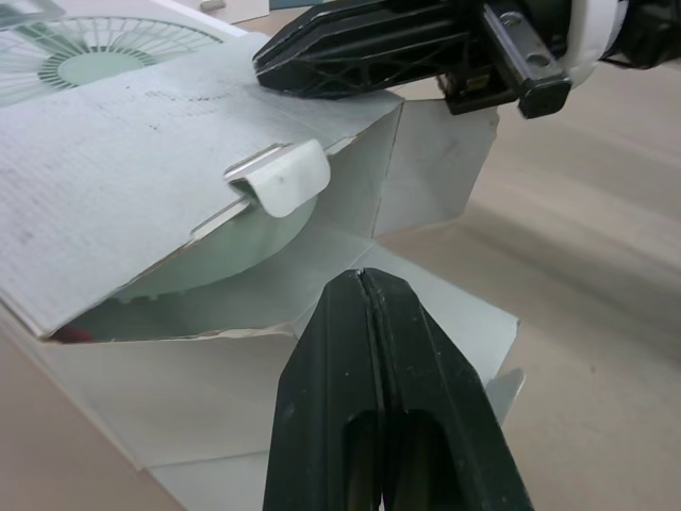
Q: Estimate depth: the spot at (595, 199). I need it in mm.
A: 286 millimetres from the camera.
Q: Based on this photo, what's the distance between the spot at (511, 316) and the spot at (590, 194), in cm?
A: Somewhere around 14.2 centimetres.
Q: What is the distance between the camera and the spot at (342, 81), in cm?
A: The depth is 15.2 centimetres.
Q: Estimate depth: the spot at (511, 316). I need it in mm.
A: 206 millimetres.
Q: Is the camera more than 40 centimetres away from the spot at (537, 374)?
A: nope
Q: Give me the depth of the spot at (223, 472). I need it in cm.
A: Looks like 14.4 centimetres.
